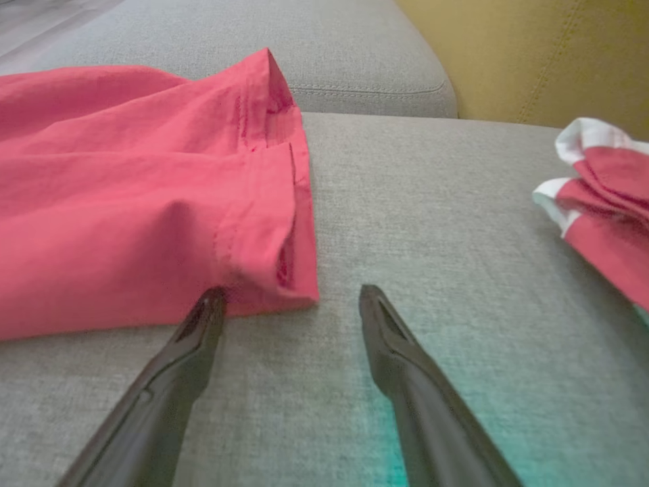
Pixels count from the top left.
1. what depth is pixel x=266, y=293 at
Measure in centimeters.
10.0
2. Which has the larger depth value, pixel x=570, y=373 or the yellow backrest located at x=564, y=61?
yellow backrest located at x=564, y=61
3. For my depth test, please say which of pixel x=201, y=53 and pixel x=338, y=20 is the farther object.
pixel x=338, y=20
